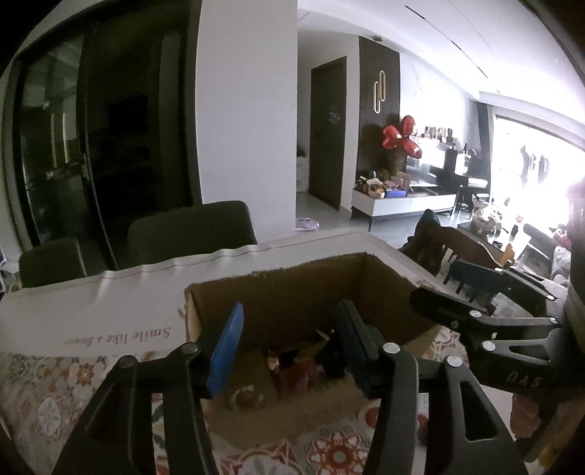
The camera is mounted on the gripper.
[request] Which is nearer to the camera, would you say: point (230,71) or point (429,364)?
[reply] point (429,364)
[request] Looking at this photo, is point (478,314) or point (145,164) farther from where the picture was taken?
[reply] point (145,164)
[request] In the actual world, point (429,364) is how far from point (145,164) in centimeters? Roughly is fine.
[reply] 153 centimeters
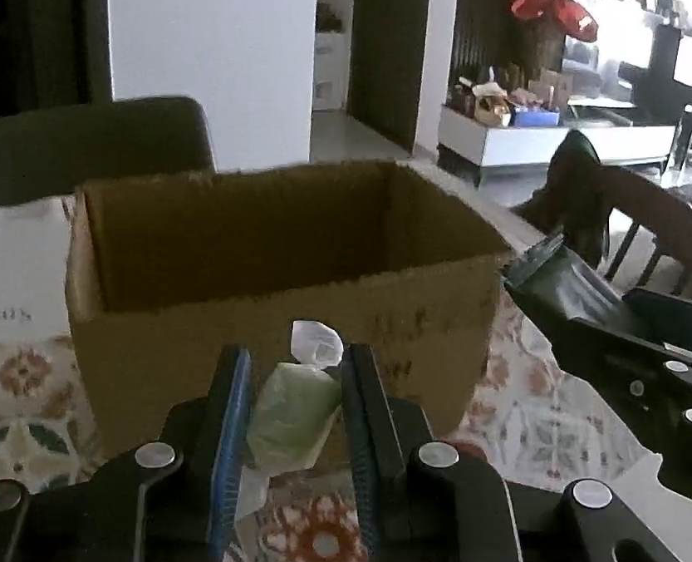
[request] Which is nearer to the camera, would you say: point (464,321) or point (175,85)?
[reply] point (464,321)
[request] Looking at this photo, is point (55,112) or point (283,193) farther from where the picture was taken?
[reply] point (55,112)
[request] In the actual world, point (175,85) is how far from point (660,308) in centimeters? Roughly is fine.
[reply] 136 centimeters
